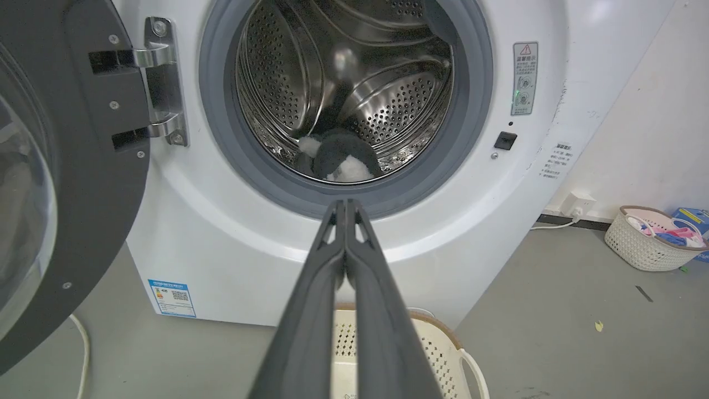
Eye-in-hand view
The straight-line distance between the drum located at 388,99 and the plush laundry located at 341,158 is 246mm.
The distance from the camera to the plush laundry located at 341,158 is 555mm.
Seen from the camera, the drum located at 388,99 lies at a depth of 691mm.
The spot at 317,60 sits 637mm from the camera.
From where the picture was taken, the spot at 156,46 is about 274mm away.
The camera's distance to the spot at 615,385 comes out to 574mm.
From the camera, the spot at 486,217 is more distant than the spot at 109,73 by 147mm.
